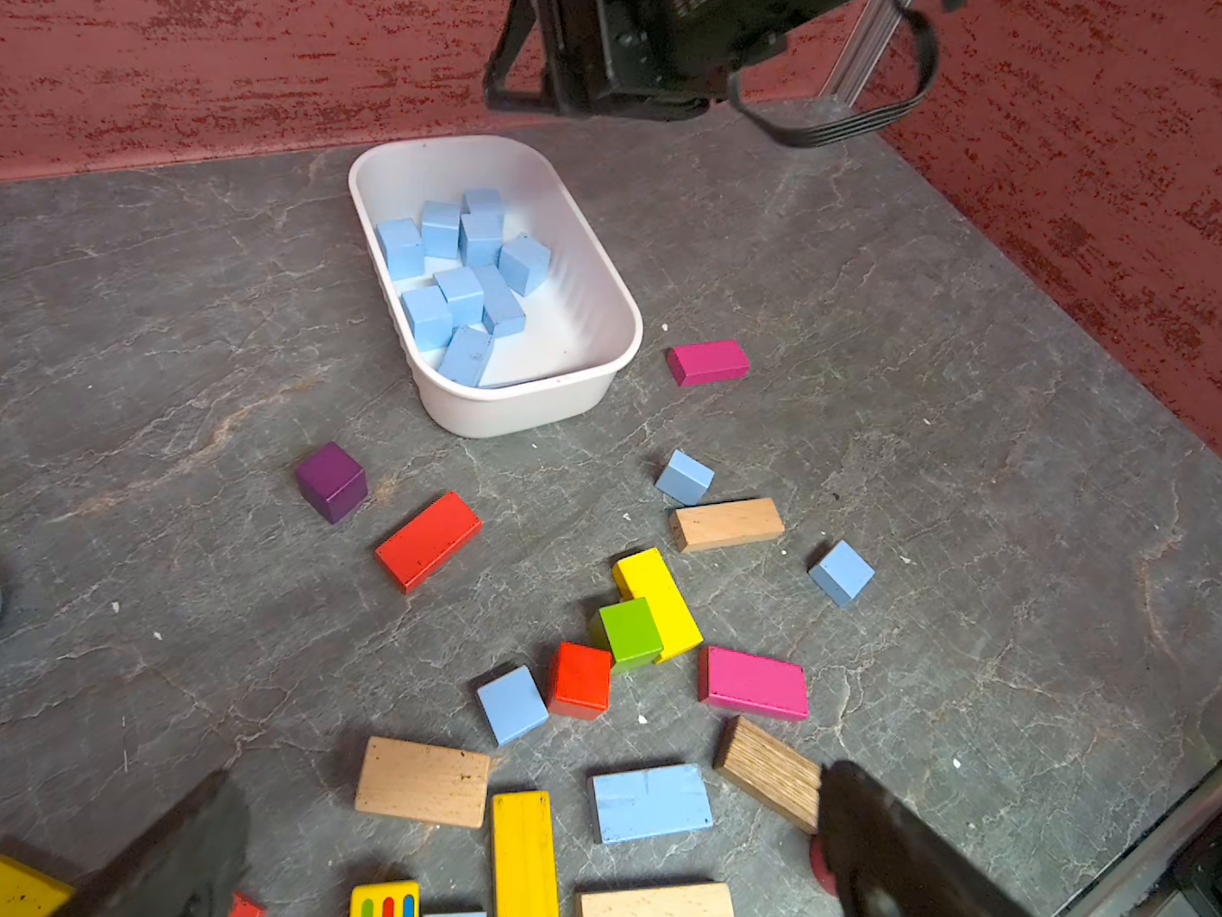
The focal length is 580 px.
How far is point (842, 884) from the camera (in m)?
0.089
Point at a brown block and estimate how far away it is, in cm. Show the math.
Pixel: (428, 783)
Endpoints: (361, 773), (486, 792)
Size in the image = sqrt((486 - 361)^2 + (792 - 773)^2) = 126 px
Physical size: about 5.9 cm
Depth = focal length * physical size / size in the image = 580 * 5.9 / 126 = 27.2 cm
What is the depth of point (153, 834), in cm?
7.8
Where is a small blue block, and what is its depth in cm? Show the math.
Pixel: (652, 801)
Endpoints: (597, 810), (706, 794)
Size in the image = sqrt((706 - 597)^2 + (810 - 794)^2) = 110 px
Physical size: about 5.9 cm
Depth = focal length * physical size / size in the image = 580 * 5.9 / 110 = 31.1 cm
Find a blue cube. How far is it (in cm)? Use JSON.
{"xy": [842, 571], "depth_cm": 38.7}
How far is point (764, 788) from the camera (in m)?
0.311
